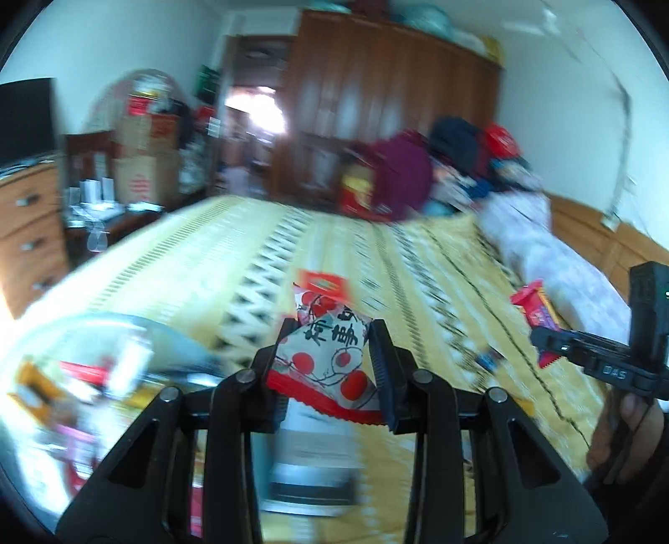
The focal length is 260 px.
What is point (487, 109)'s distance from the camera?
66.59 inches

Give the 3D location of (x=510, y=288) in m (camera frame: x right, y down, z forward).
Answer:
(0.741, 0.088, 0.865)

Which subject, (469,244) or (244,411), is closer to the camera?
(244,411)

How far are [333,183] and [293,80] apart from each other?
967 mm

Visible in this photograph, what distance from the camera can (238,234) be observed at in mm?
867

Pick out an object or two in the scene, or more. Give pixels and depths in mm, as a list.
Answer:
- red packet [324,285]: 401 mm
- white snack packet [330,356]: 85 mm
- pale quilt [543,250]: 798 mm
- yellow patterned bedspread [397,250]: 1054 mm

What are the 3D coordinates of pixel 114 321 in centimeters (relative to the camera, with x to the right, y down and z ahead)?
(-28.5, 7.2, 24.5)

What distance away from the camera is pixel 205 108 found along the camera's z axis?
2006mm

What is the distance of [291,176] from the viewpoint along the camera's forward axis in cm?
204.6

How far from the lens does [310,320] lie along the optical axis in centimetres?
10.5

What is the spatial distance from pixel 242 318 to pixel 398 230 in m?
1.026

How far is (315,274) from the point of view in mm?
424

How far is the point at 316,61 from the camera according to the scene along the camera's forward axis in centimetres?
161.4

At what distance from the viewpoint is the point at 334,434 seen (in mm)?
193

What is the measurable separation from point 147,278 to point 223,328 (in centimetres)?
26.5

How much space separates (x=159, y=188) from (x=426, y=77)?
2218mm

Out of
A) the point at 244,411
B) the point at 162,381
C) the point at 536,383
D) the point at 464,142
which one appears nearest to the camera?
the point at 244,411

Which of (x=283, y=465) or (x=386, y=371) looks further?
(x=283, y=465)
